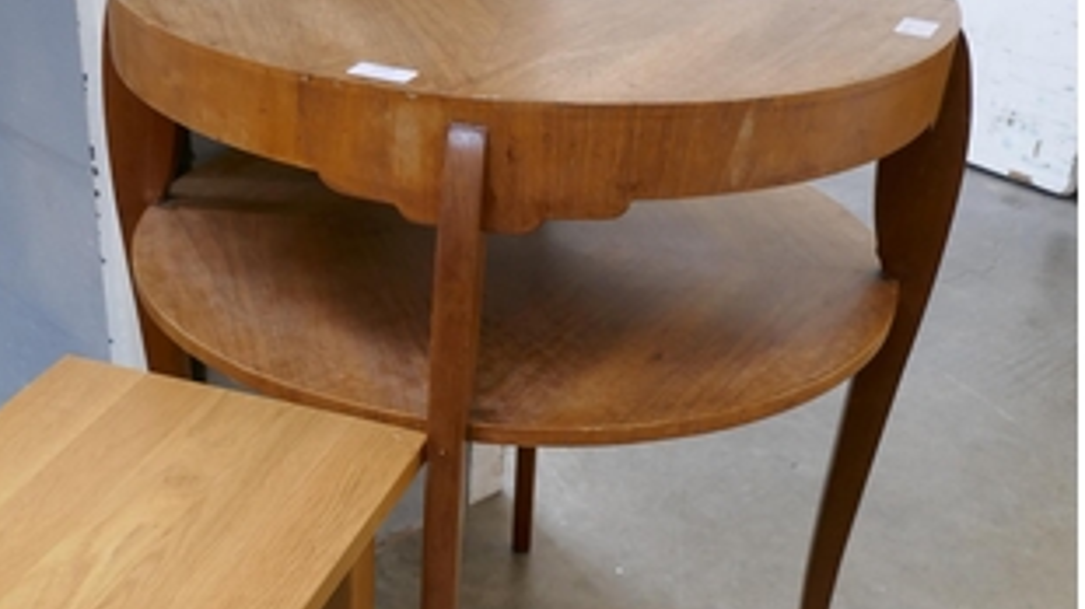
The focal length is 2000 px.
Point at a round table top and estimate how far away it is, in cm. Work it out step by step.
Position in the image: (530, 40)
Edge pixels: (110, 26), (950, 61)
Apparent size = √((950 − 110)² + (61 − 26)²) = 841 px
Actual size ≈ 57.7 cm
Distance from the camera = focal length × actual size / apparent size = 2000 × 57.7 / 841 = 137.2 cm
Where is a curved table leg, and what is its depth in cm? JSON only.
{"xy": [442, 526], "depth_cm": 143.3}
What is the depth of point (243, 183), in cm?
171.8
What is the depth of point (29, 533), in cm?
127.9
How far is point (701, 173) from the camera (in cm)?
129.6
